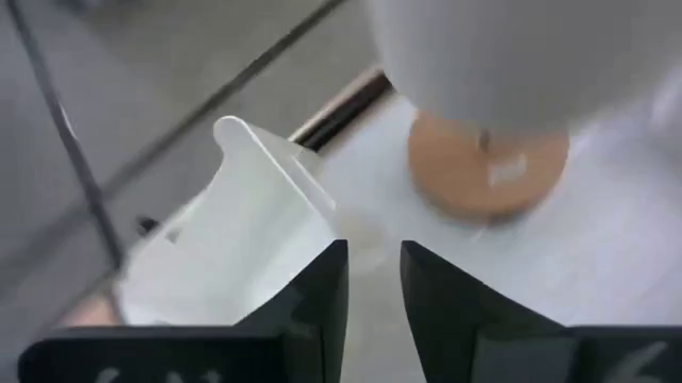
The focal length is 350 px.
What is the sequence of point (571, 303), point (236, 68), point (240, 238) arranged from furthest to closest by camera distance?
1. point (236, 68)
2. point (240, 238)
3. point (571, 303)

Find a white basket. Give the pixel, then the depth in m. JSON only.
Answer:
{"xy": [223, 245], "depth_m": 0.338}

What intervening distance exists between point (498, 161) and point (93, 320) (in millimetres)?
458

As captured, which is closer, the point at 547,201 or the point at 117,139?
the point at 547,201

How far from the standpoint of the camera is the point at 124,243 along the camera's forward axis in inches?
59.11

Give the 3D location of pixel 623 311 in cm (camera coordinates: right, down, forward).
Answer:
(22.6, 9.4, 27.6)

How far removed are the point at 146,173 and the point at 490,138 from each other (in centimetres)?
167.3

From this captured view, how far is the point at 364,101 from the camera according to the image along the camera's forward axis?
1.281 ft

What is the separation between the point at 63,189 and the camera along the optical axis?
5.569 ft

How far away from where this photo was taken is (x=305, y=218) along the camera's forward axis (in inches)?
14.42

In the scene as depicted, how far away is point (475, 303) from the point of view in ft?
0.214

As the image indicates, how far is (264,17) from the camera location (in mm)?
1799

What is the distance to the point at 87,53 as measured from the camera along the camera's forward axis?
2.032 m

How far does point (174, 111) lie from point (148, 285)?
64.27 inches

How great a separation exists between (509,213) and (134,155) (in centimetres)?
180.5

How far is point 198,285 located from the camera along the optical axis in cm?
33.5

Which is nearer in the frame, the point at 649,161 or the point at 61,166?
the point at 649,161

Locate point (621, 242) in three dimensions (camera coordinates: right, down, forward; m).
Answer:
(0.238, 0.041, 0.293)
